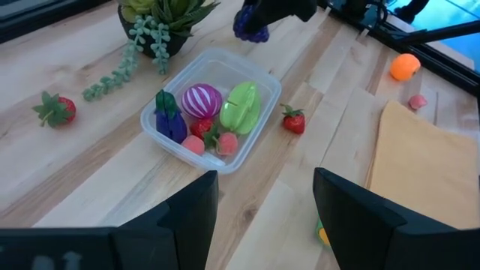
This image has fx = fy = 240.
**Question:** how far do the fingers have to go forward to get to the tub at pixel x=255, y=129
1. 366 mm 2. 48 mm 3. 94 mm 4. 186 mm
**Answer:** 4.

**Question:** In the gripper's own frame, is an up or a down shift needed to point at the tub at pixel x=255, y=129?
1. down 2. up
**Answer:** 1.

